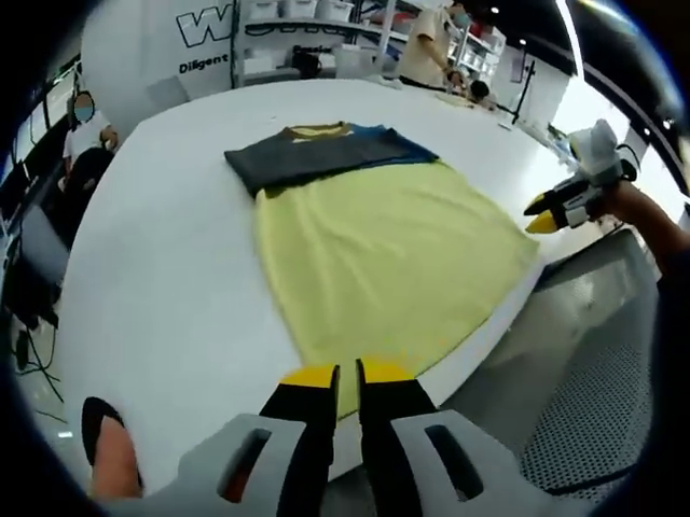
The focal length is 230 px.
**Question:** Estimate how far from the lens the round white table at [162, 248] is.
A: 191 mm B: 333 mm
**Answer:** A: 191 mm

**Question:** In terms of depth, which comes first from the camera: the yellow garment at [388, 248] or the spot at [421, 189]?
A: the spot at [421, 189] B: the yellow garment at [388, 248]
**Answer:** B: the yellow garment at [388, 248]

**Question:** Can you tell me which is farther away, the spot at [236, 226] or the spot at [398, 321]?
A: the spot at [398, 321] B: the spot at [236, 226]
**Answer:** B: the spot at [236, 226]

